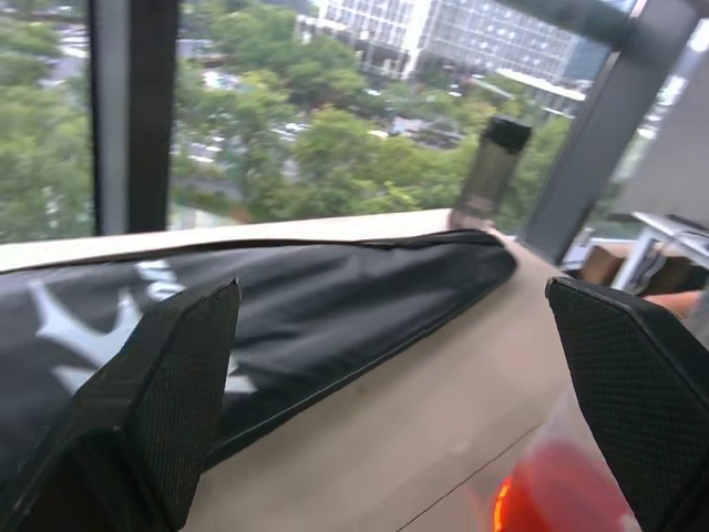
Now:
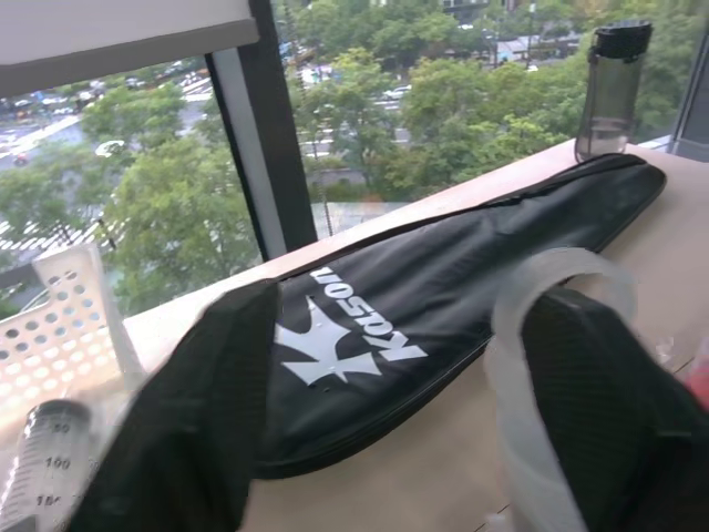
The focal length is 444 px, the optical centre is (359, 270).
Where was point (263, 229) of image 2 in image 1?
[102, 212]
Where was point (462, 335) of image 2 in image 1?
[302, 374]
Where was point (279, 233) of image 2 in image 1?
[122, 222]
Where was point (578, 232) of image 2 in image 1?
[439, 293]
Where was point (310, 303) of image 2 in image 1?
[125, 298]
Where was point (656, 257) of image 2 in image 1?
[501, 334]
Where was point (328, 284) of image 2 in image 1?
[157, 281]
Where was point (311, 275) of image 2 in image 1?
[139, 266]
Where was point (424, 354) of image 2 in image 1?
[253, 389]
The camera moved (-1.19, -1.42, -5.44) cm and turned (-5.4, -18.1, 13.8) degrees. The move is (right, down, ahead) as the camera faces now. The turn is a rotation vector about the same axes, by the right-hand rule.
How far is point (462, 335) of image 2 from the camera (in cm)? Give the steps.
Same point in image 1: (302, 374)
Lens distortion: small
Corrected for the turn = (302, 374) rotated by (5.4, 18.1, -13.8) degrees = (464, 326)
Disparity in y = 326 - 335 = -9 px, too small to triangulate
Depth ≈ 36.9 cm
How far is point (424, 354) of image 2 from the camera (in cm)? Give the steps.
Same point in image 1: (253, 389)
Lens distortion: small
Corrected for the turn = (253, 389) rotated by (5.4, 18.1, -13.8) degrees = (420, 348)
Disparity in y = 348 - 354 = -6 px, too small to triangulate
Depth ≈ 35.4 cm
